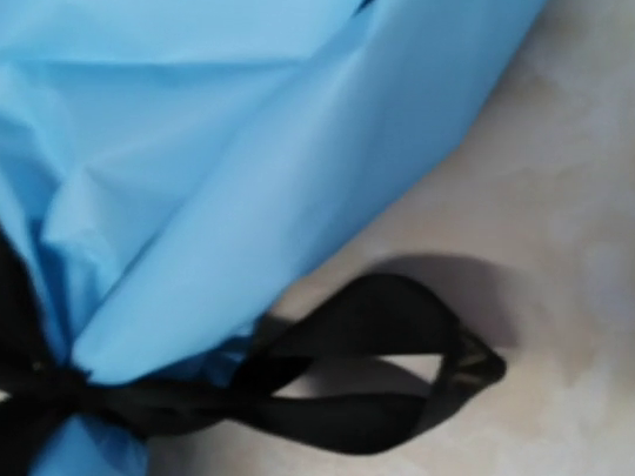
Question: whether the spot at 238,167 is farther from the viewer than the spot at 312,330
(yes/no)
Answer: no

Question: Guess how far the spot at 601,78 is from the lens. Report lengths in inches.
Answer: about 6.5 in

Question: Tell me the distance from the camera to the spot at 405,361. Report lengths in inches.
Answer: about 7.2 in

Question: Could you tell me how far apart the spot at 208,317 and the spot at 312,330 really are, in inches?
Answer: about 1.4 in

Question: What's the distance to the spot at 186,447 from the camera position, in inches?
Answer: about 8.4 in

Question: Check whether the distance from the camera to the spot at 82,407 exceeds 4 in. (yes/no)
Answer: yes

